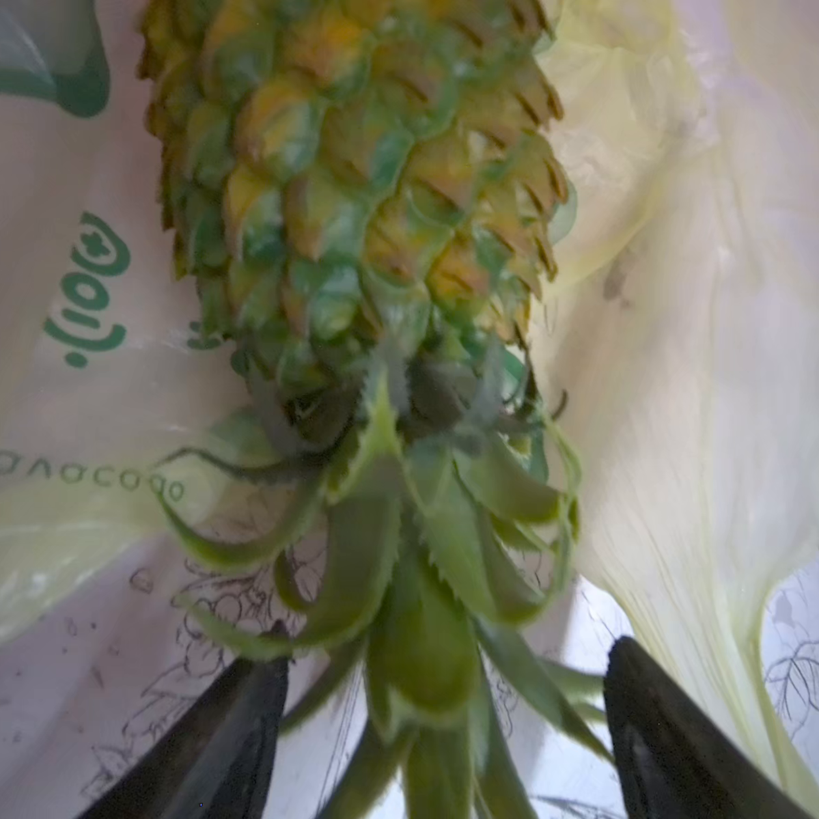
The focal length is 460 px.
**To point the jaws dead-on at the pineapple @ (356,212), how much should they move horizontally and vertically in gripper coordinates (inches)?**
Left by 0.7 in, then up by 3.1 in

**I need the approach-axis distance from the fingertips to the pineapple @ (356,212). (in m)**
0.029 m

